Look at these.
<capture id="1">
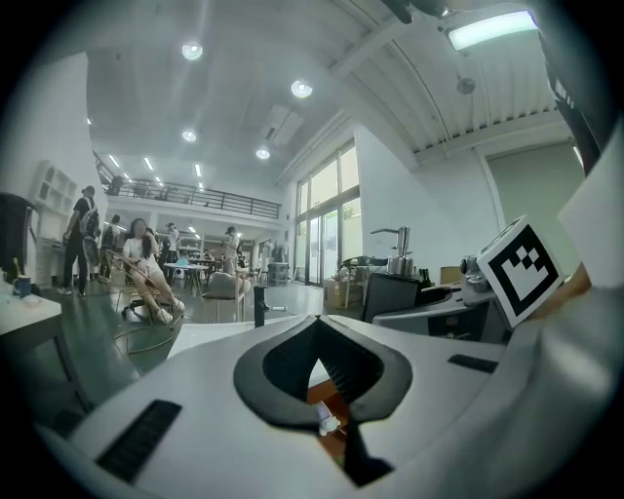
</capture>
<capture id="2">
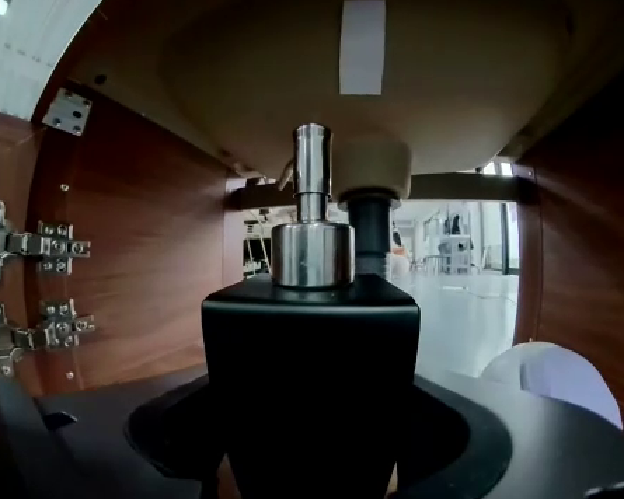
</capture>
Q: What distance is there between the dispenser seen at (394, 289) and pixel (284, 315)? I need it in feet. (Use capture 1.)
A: approx. 7.0 ft
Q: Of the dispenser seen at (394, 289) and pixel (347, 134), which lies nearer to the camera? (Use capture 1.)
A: the dispenser seen at (394, 289)
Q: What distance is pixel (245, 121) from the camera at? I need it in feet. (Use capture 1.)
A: approx. 12.6 ft
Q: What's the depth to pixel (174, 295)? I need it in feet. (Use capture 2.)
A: approx. 0.9 ft
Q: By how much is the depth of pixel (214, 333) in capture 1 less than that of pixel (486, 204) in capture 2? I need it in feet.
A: 11.4 ft
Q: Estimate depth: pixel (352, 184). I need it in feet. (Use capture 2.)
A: approx. 0.6 ft
